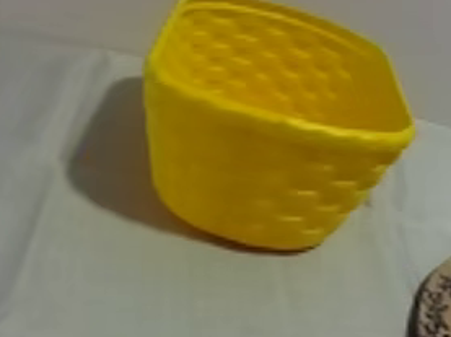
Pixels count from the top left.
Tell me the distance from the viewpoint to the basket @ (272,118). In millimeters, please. 370
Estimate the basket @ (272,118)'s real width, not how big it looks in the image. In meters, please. 0.17
